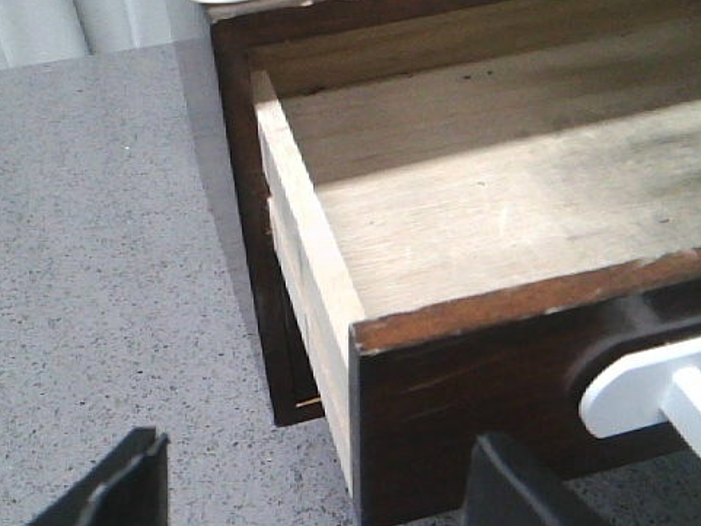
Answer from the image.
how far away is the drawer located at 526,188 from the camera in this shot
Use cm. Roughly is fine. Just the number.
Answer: 30
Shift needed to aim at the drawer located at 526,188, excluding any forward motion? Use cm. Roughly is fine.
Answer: right 9 / up 0
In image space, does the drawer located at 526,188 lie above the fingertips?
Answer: yes
